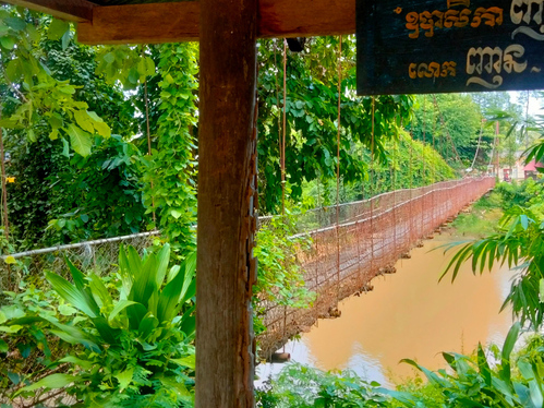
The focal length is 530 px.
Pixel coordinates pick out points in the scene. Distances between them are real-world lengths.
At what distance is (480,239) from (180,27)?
6.18 ft

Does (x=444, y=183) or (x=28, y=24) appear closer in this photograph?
(x=28, y=24)

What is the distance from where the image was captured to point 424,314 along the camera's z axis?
25.9 feet

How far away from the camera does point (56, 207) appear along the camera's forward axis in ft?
15.6

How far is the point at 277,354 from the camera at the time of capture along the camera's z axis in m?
3.48

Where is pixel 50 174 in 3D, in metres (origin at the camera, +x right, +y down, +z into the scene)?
(-2.00, -0.26, 4.97)

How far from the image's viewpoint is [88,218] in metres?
4.32

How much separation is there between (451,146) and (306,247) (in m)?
11.8

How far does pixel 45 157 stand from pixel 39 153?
0.19ft

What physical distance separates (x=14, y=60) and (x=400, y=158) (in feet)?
25.9

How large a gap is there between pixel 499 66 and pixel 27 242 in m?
4.62

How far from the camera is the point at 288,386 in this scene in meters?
2.58

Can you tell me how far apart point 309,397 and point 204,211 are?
148cm

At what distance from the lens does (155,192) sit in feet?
10.8

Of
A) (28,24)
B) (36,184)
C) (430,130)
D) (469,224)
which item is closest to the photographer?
(28,24)

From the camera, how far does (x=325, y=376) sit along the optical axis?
7.63 feet

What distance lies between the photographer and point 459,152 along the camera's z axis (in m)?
16.1

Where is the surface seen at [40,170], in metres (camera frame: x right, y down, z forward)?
(-2.13, -0.30, 5.10)

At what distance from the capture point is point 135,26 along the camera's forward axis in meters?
1.40

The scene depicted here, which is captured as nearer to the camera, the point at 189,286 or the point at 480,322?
the point at 189,286

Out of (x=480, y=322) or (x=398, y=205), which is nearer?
(x=398, y=205)

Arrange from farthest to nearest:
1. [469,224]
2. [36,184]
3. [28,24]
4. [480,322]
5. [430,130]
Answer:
[430,130]
[469,224]
[480,322]
[36,184]
[28,24]

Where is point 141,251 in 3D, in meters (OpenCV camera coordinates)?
(-0.77, 0.29, 3.19)
